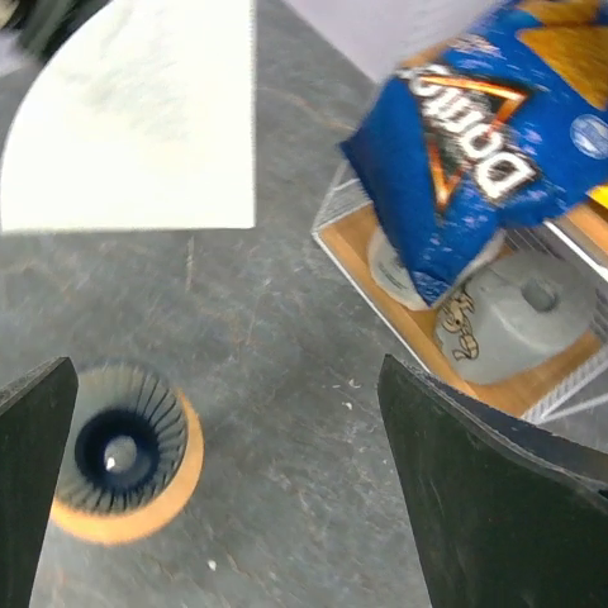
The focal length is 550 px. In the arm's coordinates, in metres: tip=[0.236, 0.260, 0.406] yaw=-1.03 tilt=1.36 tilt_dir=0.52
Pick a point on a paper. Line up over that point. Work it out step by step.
Paper: pixel (129, 146)
Going straight down, the gripper lands at: (187, 500)
Error right in the image ~ -0.038 m
Error up in the image ~ 0.121 m
Image right, in the arm's axes = (cos(yaw), sin(yaw)) = (cos(-1.03), sin(-1.03)) = (0.515, -0.857)
Image up, in the arm's axes = (-sin(yaw), cos(yaw)) = (0.857, 0.515)
Move = error right * image right + error up * image up = -0.038 * (0.515, -0.857) + 0.121 * (0.857, 0.515) = (0.084, 0.095) m
Goal = tip + move = (0.236, 0.260) + (0.084, 0.095) = (0.320, 0.355) m
Length of the move = sqrt(0.084**2 + 0.095**2) = 0.127 m
Lined up before the move (within 0.02 m)? 0.127 >= 0.02, so no
